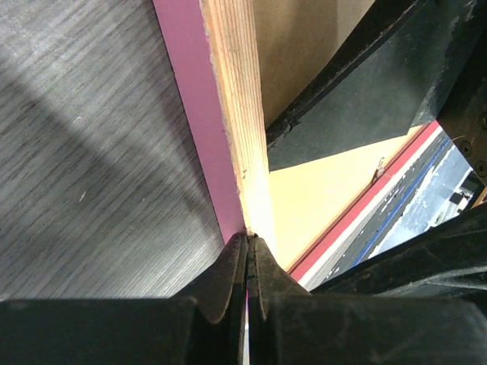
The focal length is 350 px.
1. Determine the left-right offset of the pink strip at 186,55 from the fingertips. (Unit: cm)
1.4 cm left
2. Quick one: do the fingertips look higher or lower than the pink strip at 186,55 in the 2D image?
lower
